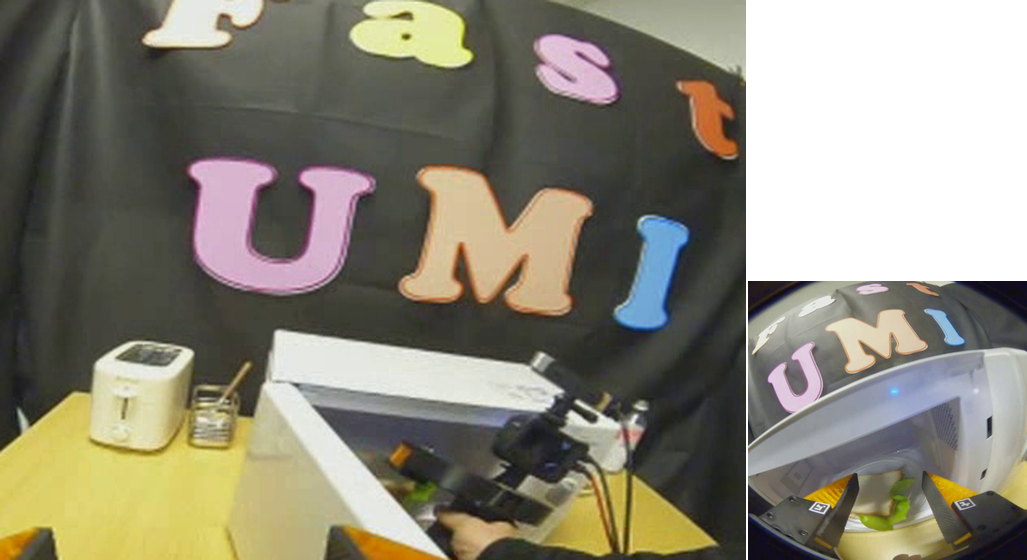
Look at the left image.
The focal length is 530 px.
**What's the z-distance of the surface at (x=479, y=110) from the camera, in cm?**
91.7 cm.

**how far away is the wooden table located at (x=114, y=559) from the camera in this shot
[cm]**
42.6 cm.

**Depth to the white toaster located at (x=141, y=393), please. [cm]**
65.8 cm.

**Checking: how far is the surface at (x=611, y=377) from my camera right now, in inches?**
40.1 in.

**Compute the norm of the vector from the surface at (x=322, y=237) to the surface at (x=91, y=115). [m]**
0.492 m.

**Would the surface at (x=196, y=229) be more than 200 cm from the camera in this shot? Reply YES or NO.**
NO.

